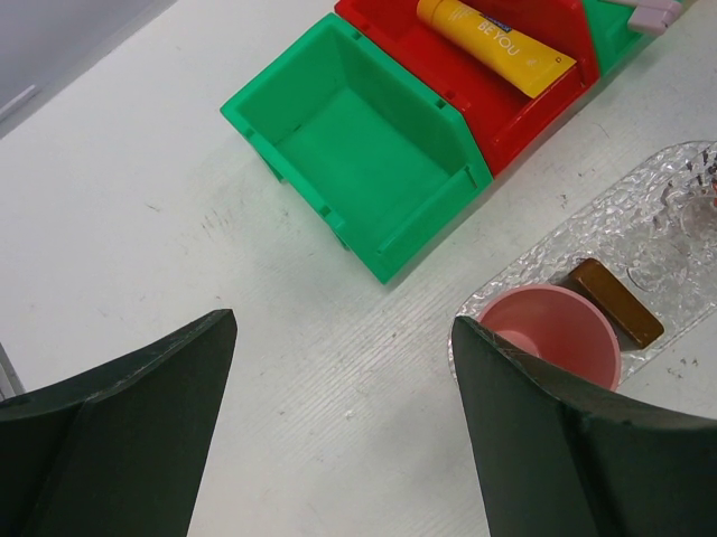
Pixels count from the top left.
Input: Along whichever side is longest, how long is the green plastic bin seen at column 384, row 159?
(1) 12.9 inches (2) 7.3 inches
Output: 2
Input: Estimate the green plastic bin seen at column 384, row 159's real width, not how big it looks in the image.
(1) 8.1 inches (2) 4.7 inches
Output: 2
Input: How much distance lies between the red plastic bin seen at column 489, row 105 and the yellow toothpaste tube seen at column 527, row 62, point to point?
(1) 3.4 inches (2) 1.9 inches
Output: 2
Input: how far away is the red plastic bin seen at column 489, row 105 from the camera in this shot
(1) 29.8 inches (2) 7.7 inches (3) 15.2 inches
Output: 3
